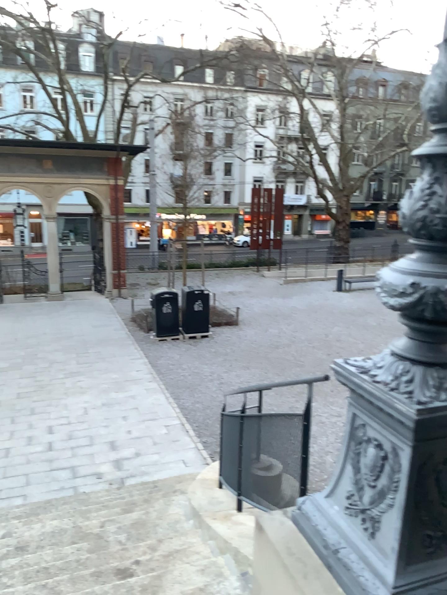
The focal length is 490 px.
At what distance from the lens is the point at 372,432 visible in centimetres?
176

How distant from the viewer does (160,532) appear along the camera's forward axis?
3.67 meters

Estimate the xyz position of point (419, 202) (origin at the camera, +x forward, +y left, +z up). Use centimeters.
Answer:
(159, -64, 29)

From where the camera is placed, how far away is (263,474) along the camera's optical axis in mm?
3188

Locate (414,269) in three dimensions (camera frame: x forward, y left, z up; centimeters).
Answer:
(158, -62, 7)

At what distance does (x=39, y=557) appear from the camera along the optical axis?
3340 mm

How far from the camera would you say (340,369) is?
190cm

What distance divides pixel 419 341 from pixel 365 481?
56 centimetres

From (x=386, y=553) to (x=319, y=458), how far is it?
1.26 m

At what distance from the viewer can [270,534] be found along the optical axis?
208cm

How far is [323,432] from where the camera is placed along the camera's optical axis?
3434 millimetres

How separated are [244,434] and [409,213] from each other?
2441 mm

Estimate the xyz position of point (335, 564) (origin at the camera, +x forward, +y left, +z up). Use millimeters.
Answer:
(1809, -415, -1010)

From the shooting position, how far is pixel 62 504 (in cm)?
495

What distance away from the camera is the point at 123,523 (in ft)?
13.3
